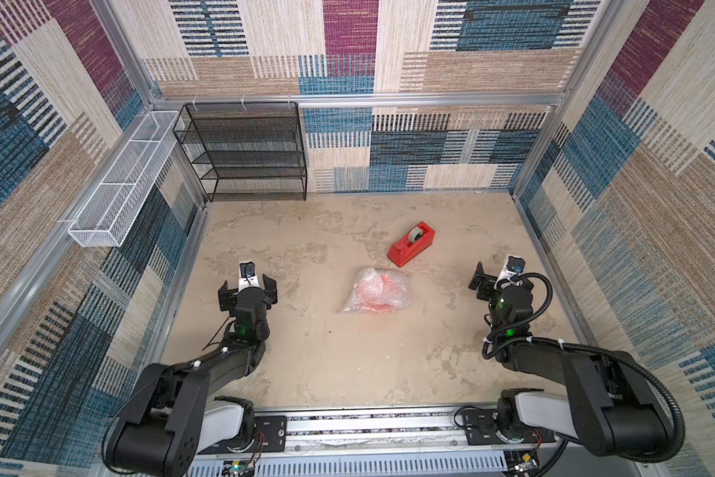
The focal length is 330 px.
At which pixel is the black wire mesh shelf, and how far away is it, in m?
(243, 152), 1.118 m
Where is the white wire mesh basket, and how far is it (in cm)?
(109, 215), 72.1 cm
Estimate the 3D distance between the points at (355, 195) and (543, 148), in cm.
65.5
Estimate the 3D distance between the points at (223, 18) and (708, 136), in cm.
102.7
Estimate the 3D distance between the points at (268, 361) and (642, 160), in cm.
100.0
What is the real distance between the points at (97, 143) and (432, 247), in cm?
94.5
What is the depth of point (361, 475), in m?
0.709
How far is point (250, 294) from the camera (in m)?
0.702
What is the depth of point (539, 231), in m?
1.140
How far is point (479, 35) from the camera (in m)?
0.840
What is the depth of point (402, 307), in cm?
87.9
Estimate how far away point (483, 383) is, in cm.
81.6
